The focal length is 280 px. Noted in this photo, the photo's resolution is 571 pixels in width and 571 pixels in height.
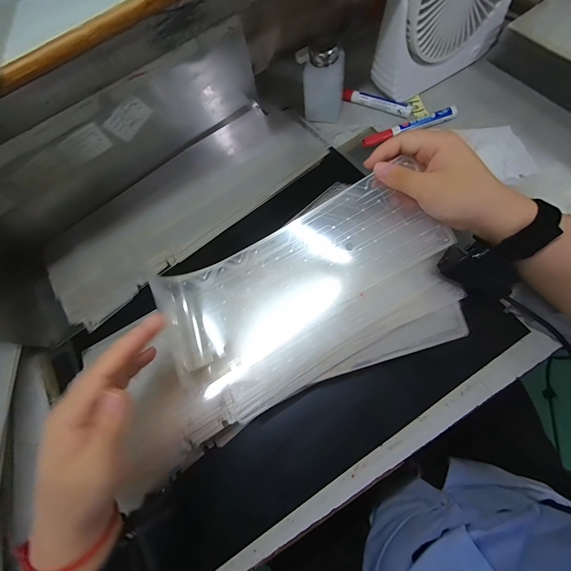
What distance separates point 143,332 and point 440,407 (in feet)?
1.00

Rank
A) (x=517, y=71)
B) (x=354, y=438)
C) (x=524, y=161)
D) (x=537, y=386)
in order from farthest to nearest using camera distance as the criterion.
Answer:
(x=537, y=386), (x=517, y=71), (x=524, y=161), (x=354, y=438)

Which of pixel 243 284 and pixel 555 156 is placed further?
pixel 555 156

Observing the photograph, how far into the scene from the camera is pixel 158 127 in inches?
17.67

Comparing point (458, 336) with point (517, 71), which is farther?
point (517, 71)

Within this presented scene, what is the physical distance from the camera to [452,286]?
314mm

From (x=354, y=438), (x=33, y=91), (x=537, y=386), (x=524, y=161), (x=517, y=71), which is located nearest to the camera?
(x=33, y=91)

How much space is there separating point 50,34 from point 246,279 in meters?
0.24

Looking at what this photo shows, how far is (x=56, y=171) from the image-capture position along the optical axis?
387 mm

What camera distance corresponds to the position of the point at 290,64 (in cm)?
51.9

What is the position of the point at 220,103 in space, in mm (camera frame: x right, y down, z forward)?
(-107, -302, 457)

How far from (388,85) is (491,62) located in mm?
194

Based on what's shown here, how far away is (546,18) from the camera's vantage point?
0.40 metres

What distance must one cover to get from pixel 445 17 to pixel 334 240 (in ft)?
1.10

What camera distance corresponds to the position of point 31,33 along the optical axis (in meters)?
0.19

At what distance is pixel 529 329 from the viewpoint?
0.31m

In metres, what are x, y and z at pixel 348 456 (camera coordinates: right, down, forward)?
(0.067, 0.182, 0.294)

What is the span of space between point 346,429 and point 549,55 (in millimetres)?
561

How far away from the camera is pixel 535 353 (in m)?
0.30

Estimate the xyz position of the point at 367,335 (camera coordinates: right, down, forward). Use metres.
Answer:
(0.089, 0.054, 0.298)

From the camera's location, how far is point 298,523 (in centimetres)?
28.2

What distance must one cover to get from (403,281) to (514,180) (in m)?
0.23

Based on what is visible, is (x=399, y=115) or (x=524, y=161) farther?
(x=399, y=115)
